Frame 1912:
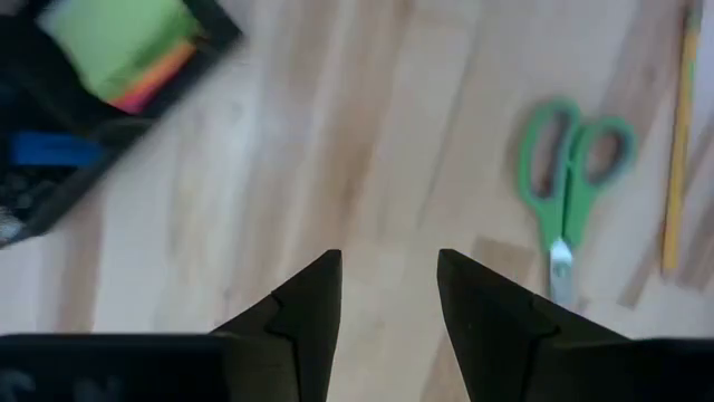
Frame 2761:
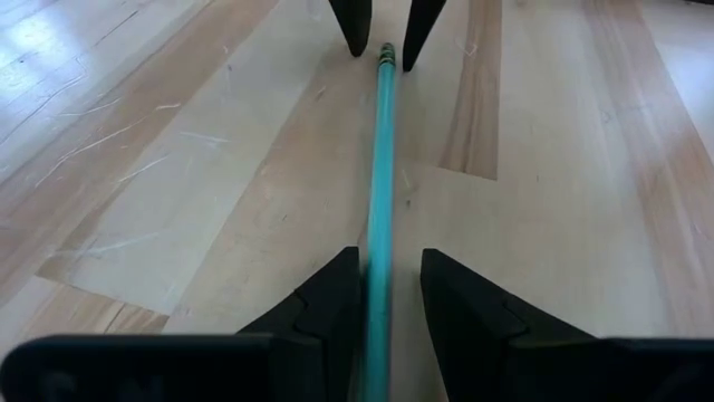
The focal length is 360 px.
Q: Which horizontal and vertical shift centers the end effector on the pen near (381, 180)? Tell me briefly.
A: Adjust 2 mm left and 20 mm up.
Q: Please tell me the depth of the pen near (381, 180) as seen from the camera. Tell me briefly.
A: Its depth is about 126 mm.
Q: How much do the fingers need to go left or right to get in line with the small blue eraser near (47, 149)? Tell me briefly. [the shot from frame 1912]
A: Something like 209 mm left.
